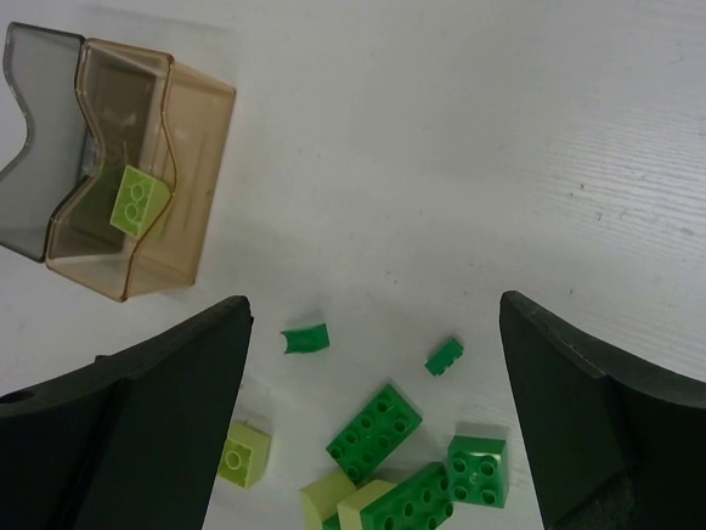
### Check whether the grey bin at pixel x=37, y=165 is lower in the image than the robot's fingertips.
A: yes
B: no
B

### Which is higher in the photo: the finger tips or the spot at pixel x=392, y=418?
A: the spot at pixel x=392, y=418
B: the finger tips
B

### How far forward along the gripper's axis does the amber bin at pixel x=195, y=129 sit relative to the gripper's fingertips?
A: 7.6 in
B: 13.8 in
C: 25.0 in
A

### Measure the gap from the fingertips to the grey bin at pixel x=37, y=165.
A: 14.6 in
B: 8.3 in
A

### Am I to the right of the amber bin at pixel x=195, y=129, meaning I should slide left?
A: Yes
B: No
A

